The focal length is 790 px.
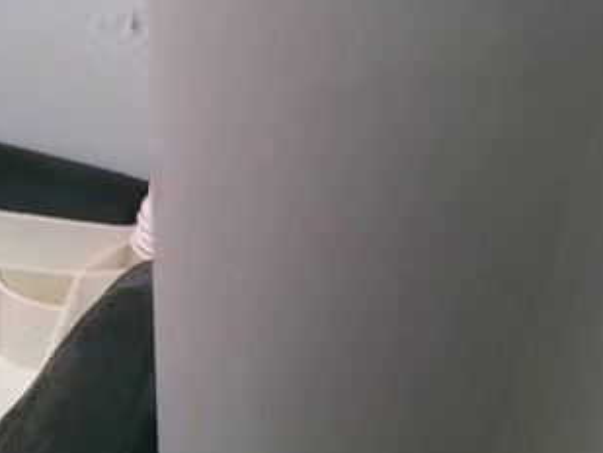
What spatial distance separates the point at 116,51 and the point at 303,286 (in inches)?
18.04

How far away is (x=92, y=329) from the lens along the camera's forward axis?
0.233 feet

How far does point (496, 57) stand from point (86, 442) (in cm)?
4.1

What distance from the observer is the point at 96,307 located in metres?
0.07

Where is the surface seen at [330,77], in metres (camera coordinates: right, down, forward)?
(0.002, -0.010, 0.053)

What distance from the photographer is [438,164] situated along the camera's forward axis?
0.05m

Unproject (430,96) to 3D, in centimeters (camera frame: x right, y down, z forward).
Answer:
(0.8, -0.8, 5.2)

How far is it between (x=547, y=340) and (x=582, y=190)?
12mm

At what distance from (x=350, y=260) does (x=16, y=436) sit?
0.097ft

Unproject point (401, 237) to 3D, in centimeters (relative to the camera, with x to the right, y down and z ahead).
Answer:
(0.7, 0.1, 5.6)

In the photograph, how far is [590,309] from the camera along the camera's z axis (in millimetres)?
57

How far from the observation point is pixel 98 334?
7.0 centimetres

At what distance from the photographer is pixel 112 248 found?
50.6 cm

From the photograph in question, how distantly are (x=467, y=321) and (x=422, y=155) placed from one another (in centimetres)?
1.3

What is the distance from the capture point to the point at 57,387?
0.06 metres

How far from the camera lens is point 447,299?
0.06 m

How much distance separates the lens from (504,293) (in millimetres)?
56

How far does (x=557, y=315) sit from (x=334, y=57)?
0.02m
